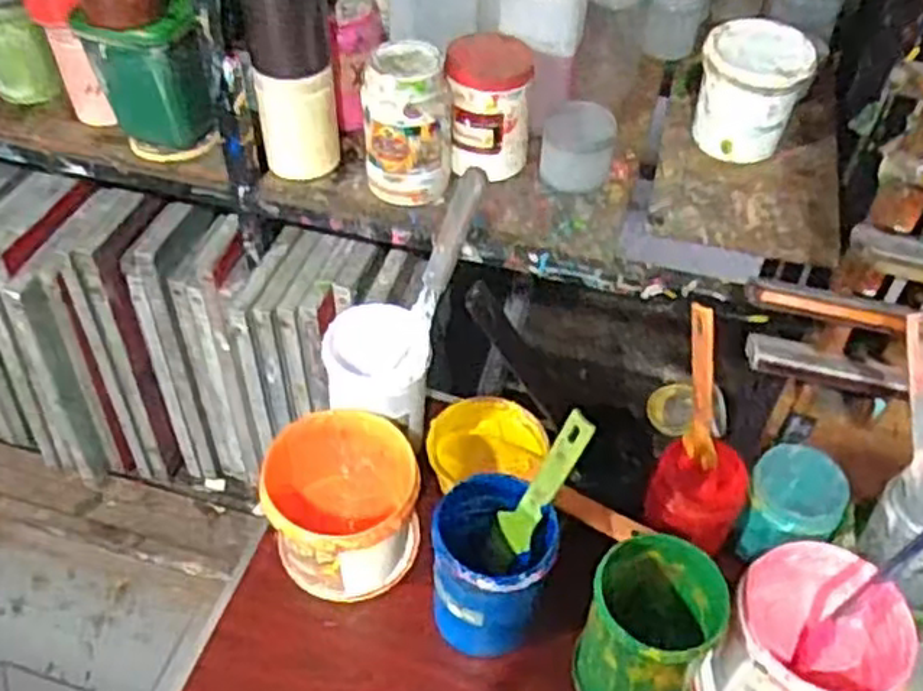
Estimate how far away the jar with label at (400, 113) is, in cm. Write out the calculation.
Endpoints: (401, 39), (411, 206)
Actual span ≈ 18.9 cm
Span in pixels = sqrt((411 - 401)^2 + (206 - 39)^2) = 167 px
Focal length ≈ 880 px
Distance from the camera = focal length * actual span / span in pixels = 880 * 18.9 / 167 = 99.6 cm
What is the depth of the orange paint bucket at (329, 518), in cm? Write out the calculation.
Endpoints: (339, 409), (339, 602)
Actual span ≈ 17.2 cm
Span in pixels = 602 - 409 = 193 px
Distance from the camera = focal length * actual span / span in pixels = 880 * 17.2 / 193 = 78.4 cm
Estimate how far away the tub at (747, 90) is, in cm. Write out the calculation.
Endpoints: (753, 17), (753, 164)
Actual span ≈ 18.2 cm
Span in pixels = 164 - 17 = 147 px
Distance from the camera = focal length * actual span / span in pixels = 880 * 18.2 / 147 = 109.0 cm
